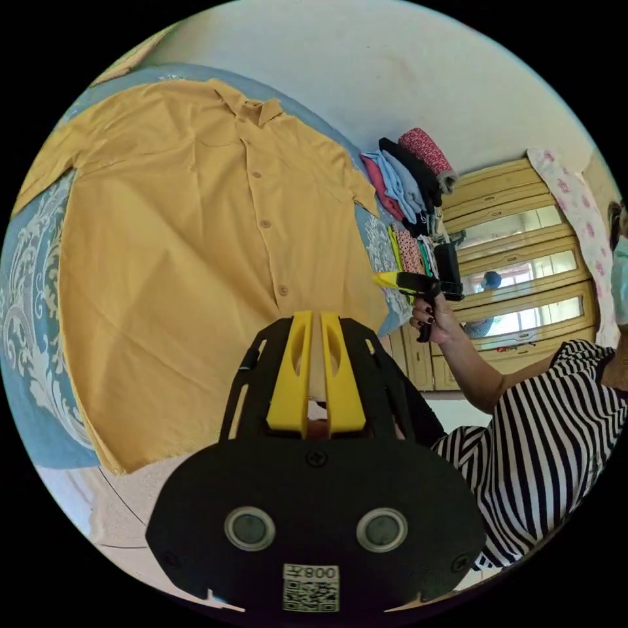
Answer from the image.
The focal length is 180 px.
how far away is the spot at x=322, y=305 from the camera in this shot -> About 31.8 cm from the camera.
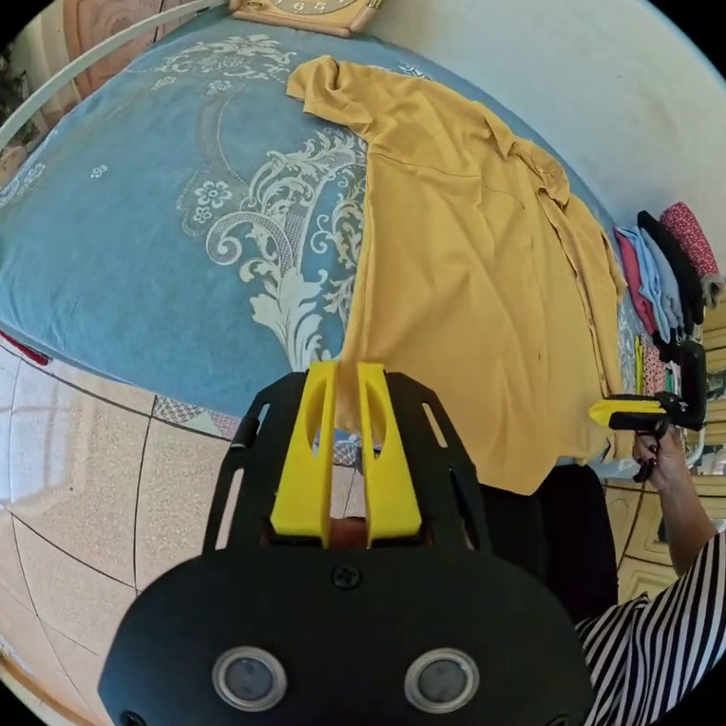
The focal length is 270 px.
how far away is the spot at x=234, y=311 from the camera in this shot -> About 22.7 cm from the camera.
